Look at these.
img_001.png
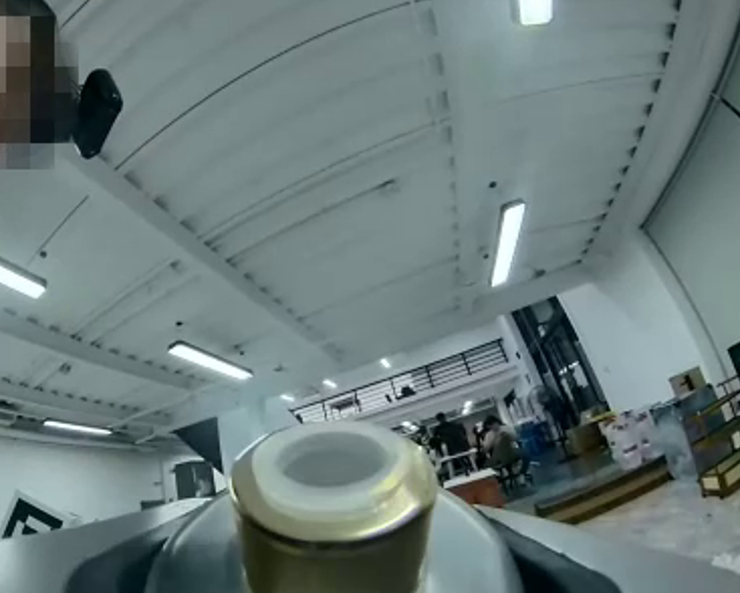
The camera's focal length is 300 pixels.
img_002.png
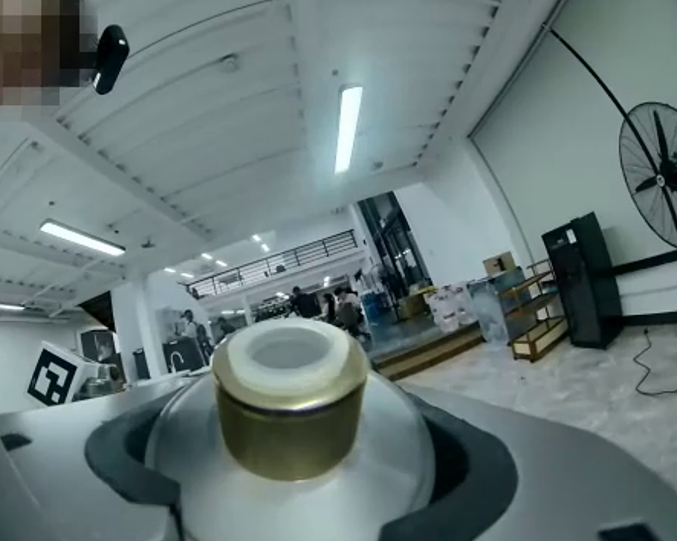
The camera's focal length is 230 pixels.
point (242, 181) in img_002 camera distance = 2.67 meters
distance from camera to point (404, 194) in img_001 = 2.33 meters
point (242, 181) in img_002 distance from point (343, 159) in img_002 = 1.29 meters
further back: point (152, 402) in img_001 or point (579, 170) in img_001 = point (152, 402) in img_001
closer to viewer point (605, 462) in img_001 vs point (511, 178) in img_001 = point (511, 178) in img_001
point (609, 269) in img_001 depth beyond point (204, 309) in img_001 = 0.87 meters
